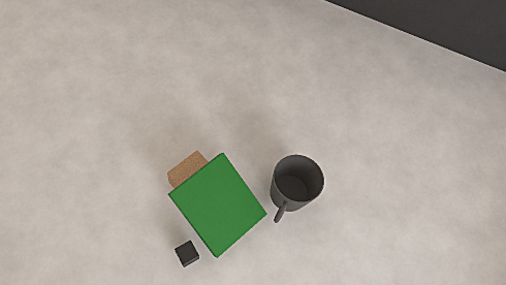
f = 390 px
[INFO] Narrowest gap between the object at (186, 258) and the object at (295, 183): 6.2 inches
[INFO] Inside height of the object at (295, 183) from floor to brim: 3.4 inches
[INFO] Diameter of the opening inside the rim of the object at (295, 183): 3.7 inches
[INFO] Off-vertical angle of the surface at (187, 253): 89 deg
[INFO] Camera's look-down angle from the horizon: 63 deg
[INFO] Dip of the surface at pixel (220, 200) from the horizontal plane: 25 deg
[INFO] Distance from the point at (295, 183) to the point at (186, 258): 11.1 inches
